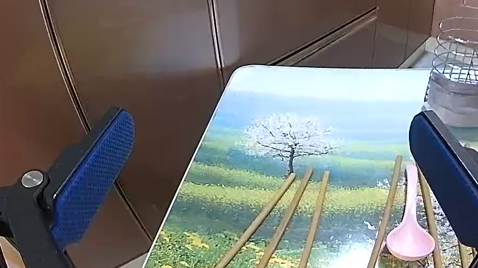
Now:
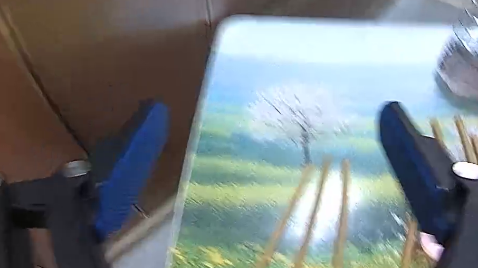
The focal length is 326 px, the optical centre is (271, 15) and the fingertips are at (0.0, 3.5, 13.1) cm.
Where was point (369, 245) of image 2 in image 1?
[338, 245]
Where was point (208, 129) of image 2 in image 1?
[209, 144]
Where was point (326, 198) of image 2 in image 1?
[303, 203]
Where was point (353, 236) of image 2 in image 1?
[324, 237]
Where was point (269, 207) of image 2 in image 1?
[251, 206]
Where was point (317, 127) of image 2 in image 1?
[304, 147]
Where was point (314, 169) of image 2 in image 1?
[295, 179]
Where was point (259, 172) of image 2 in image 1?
[247, 179]
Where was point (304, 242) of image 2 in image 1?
[277, 237]
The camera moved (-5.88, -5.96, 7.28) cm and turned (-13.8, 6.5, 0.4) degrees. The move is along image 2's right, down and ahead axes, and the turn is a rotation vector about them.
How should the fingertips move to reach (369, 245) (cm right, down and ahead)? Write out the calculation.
Same point in image 1: (338, 245)
Lens distortion: too large to triangulate
Depth by eye ≈ 24.6 cm
Right of the camera ≈ 9.5 cm
Down from the camera ≈ 22.2 cm
From the fingertips = (right, down, depth) - fingertips = (9.5, 22.2, 24.6) - (0.0, 3.5, 13.1) = (9.5, 18.7, 11.5) cm
If I closed now, would that point be between the fingertips? no
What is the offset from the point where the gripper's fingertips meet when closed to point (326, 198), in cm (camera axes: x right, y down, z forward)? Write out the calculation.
Same point in image 1: (303, 203)
Lens distortion: significant, but it mostly cancels in the depth
Without the rotation = (303, 203) rotated by (13.8, -6.5, -0.4) degrees = (265, 109)
Disparity in y = 109 - 198 = -89 px
Pixels from centre = 109 - 15 = 94 px
Depth = (focal length * move down - pixels from centre * move ahead) / disparity = (326 * (-5.96) - 94 * 7.28) / (-89) = (-1942.96 - 684.32) / (-89) = -2627.28 / (-89) = 29.5 cm
Right of the camera ≈ 5.7 cm
Down from the camera ≈ 19.0 cm
From the fingertips = (right, down, depth) - fingertips = (5.7, 19.0, 29.5) - (0.0, 3.5, 13.1) = (5.7, 15.5, 16.4) cm
If I closed now, would that point be between the fingertips? no
